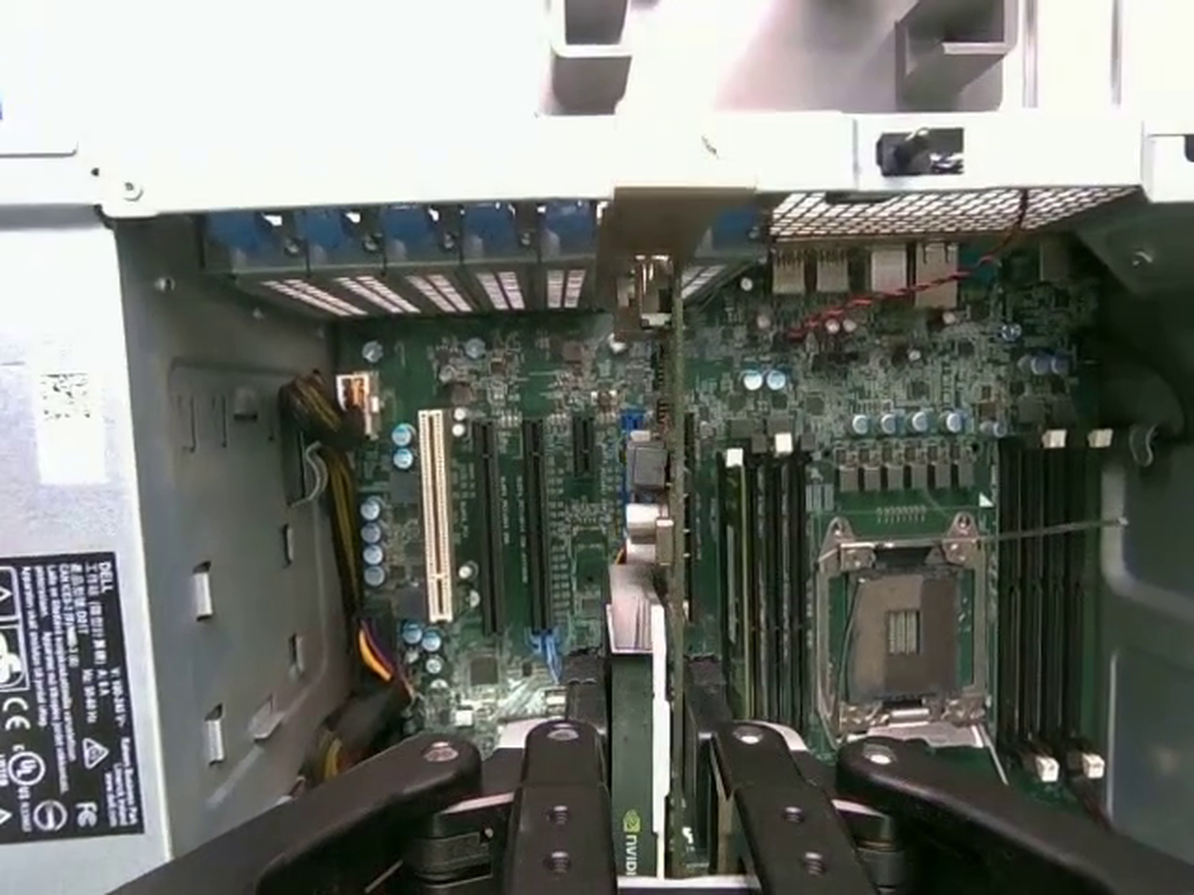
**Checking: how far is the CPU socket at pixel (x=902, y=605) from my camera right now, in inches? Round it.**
12

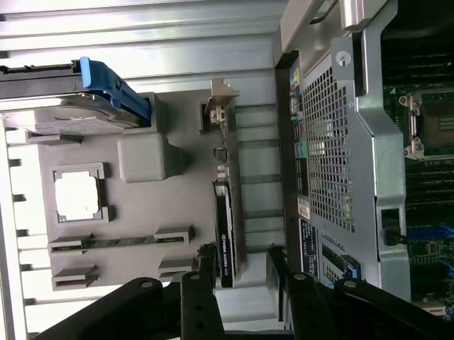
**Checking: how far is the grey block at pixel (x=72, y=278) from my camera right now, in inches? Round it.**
11

